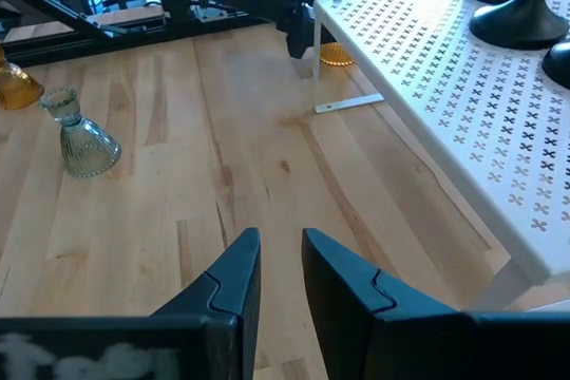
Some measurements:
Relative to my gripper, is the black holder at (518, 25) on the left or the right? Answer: right
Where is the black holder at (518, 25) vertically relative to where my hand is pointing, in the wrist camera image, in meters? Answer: 0.082 meters up
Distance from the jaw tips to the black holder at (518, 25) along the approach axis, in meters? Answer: approximately 0.199 meters
